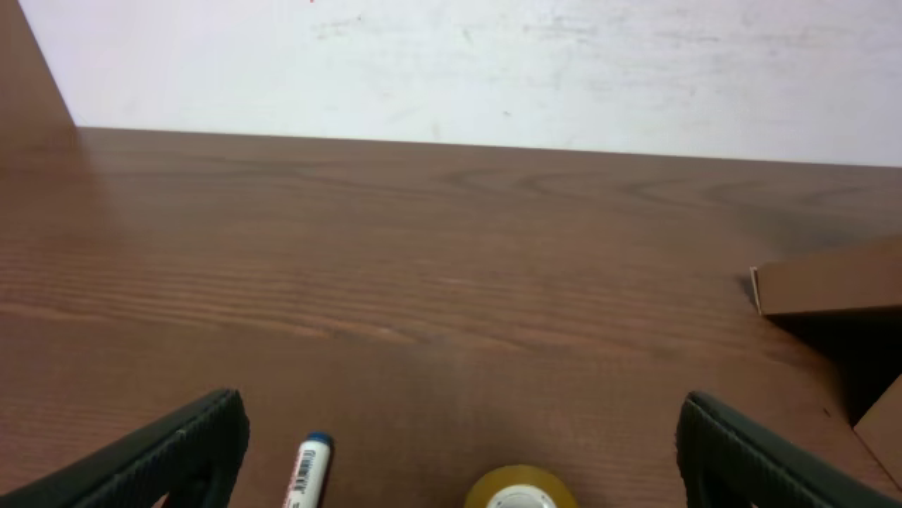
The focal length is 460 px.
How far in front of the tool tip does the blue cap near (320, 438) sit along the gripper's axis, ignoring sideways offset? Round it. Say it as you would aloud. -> ten centimetres
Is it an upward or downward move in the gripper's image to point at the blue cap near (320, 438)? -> down
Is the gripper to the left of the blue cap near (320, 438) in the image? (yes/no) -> no
